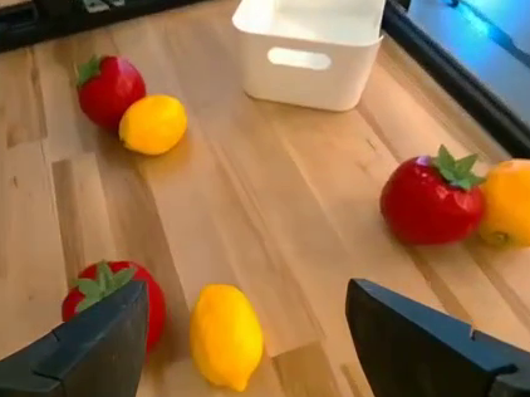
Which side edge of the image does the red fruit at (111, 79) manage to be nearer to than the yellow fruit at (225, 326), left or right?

left

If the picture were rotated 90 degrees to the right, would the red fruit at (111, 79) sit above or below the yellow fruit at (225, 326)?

above

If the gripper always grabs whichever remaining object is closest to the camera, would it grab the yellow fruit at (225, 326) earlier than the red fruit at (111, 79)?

yes

